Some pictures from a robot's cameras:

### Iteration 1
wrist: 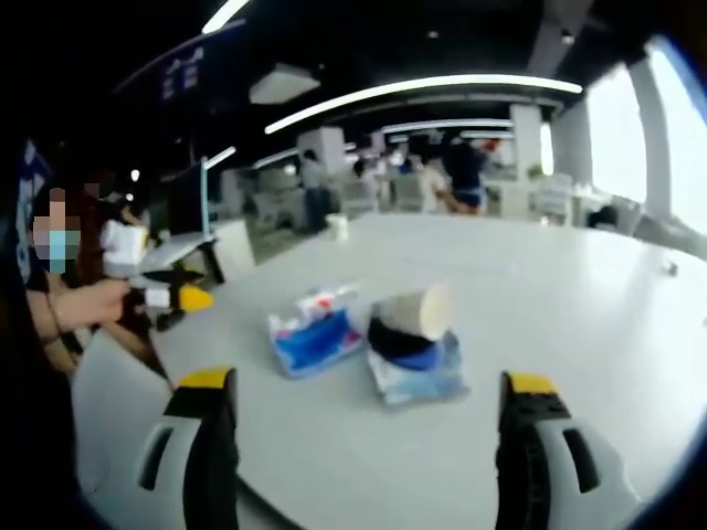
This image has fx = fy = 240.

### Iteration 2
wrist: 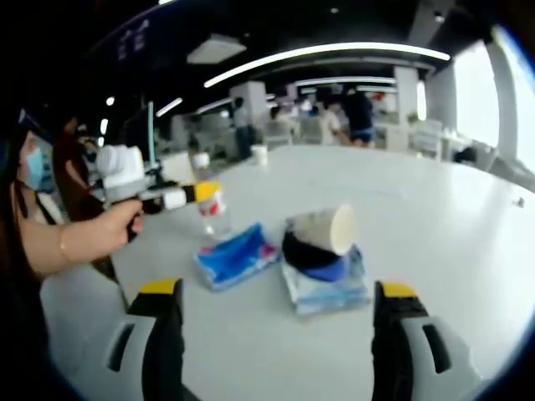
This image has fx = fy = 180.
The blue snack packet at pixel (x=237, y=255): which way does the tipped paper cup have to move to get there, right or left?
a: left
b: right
a
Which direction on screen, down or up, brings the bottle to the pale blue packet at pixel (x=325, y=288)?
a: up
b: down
b
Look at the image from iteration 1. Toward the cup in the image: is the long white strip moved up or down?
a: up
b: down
b
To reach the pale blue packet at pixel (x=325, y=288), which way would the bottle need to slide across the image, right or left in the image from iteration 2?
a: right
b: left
a
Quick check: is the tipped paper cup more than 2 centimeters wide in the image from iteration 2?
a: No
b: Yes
b
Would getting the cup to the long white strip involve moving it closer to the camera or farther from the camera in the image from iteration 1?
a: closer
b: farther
b
